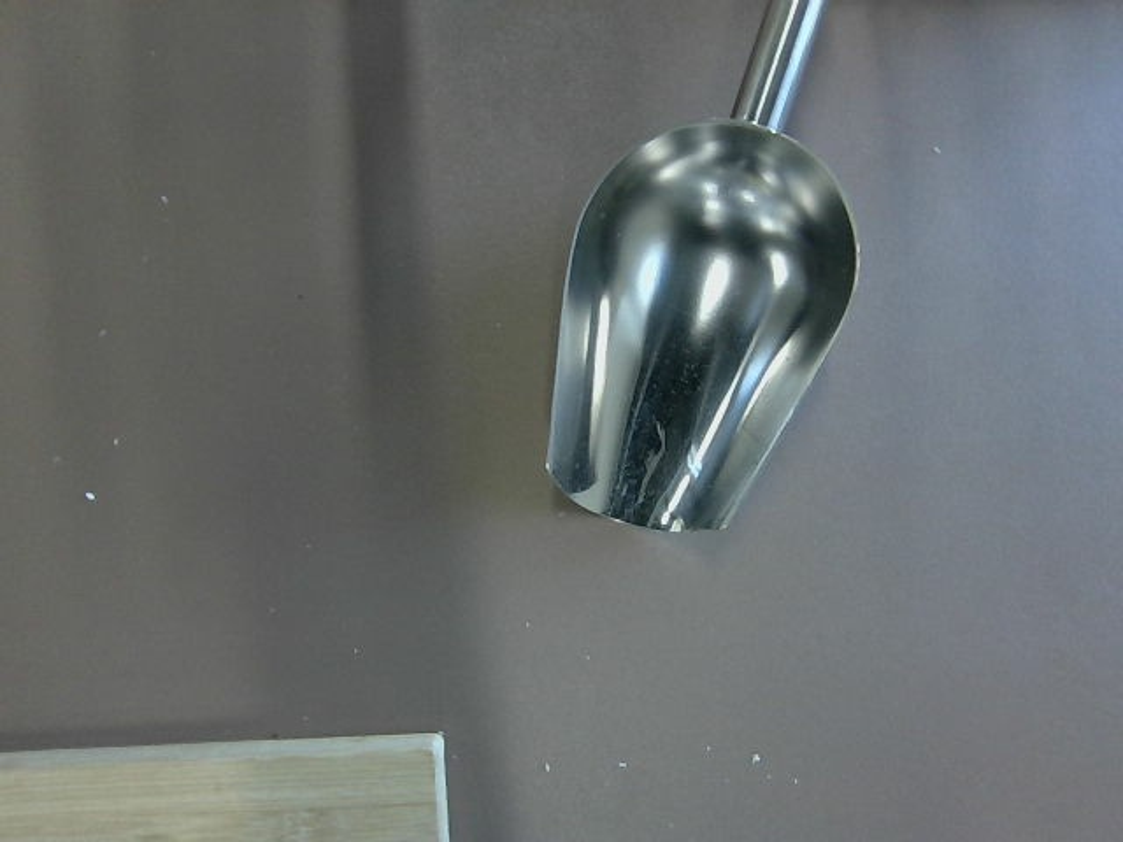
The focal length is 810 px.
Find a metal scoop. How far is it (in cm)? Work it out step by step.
Pixel: (715, 255)
Edges: (585, 212), (846, 305)
Span in the image = √((846 - 585)² + (305 - 212)²) = 277 px
Physical span ≈ 9.5 cm
Depth = focal length · physical span / span in the image = 810 · 9.5 / 277 = 27.8 cm
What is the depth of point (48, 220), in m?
0.318
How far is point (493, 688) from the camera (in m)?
0.317
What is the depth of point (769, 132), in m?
0.271
